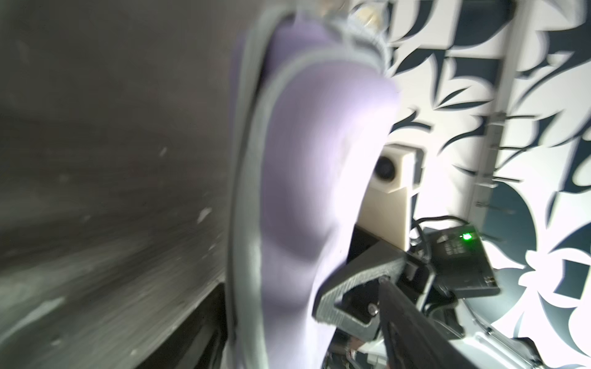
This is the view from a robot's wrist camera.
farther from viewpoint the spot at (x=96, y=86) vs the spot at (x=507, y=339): the spot at (x=507, y=339)
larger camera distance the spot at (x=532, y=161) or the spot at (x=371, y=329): the spot at (x=532, y=161)
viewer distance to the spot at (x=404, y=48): 63.5 cm
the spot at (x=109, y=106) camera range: 7.8 cm
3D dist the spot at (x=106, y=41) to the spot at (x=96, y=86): 1.5 cm
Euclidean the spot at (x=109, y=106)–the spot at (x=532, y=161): 85.2 cm
